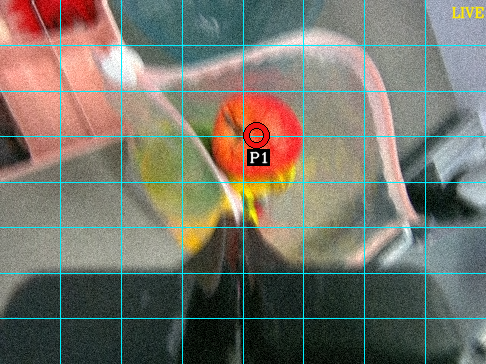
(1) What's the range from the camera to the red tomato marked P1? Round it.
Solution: 8in
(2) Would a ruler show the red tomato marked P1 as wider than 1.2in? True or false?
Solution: true
